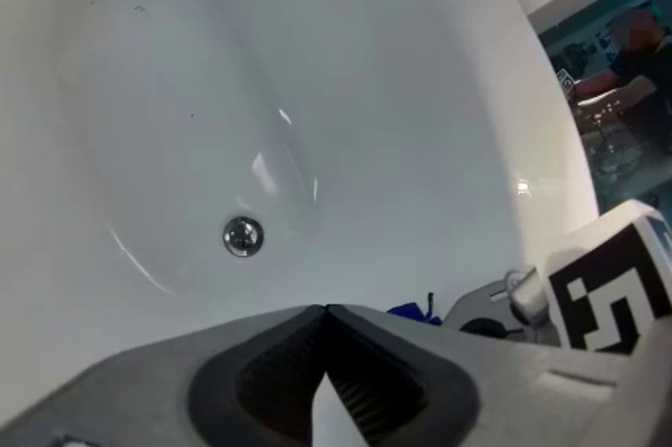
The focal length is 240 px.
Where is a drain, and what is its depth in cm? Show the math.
Location: (239, 236)
Endpoints: (243, 215), (243, 258)
Apparent size = 258 - 215 = 43 px
Real size ≈ 7.1 cm
Depth = focal length * real size / apparent size = 240 * 7.1 / 43 = 39.6 cm
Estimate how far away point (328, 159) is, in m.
0.390
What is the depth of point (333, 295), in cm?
38.0
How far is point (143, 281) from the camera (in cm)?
32.1
